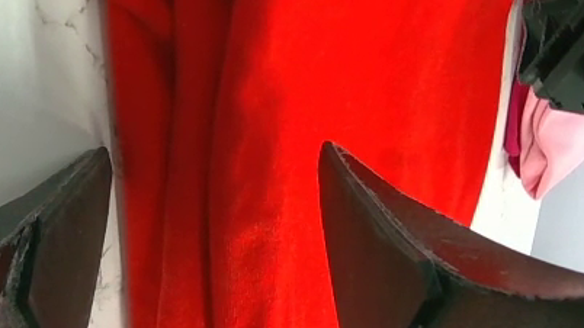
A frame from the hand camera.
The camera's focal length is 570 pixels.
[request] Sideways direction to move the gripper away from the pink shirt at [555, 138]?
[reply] left
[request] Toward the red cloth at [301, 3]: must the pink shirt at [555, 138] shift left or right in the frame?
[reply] left
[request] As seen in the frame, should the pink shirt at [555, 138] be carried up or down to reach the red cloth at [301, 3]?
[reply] up
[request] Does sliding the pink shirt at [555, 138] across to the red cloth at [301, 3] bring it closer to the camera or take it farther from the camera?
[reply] closer
